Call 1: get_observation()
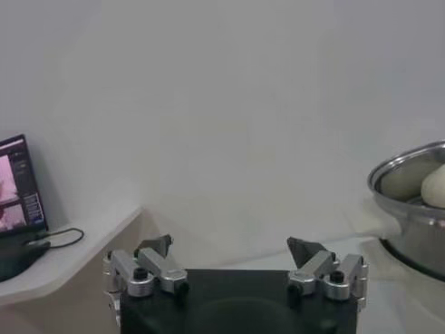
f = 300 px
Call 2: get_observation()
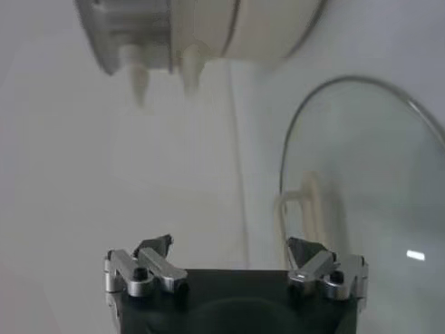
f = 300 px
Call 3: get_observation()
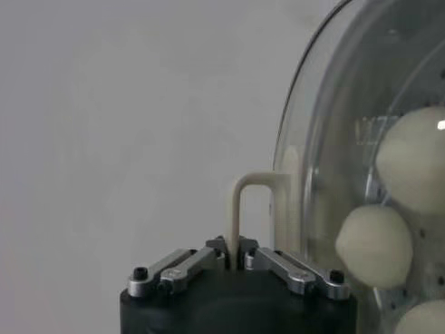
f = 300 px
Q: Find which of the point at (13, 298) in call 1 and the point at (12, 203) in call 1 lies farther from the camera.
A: The point at (12, 203) in call 1, by depth.
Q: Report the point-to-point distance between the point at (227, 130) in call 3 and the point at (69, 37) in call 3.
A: Somewhere around 33.0 cm.
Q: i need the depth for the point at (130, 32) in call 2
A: The camera is 25.9 cm from the point at (130, 32) in call 2.
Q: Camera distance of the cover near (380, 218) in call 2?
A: The cover near (380, 218) in call 2 sits about 25.9 cm away.
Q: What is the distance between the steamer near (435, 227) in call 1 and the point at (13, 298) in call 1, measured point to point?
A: About 54.9 cm.
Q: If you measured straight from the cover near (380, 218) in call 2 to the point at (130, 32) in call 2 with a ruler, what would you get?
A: Around 27.1 cm, point to point.
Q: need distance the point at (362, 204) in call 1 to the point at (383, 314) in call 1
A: They're about 20.6 cm apart.
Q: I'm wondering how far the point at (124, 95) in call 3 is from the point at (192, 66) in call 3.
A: My estimate is 13.0 cm.
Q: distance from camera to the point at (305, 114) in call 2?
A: 35.9 cm from the camera.
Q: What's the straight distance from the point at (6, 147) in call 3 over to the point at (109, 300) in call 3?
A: Close to 32.2 cm.
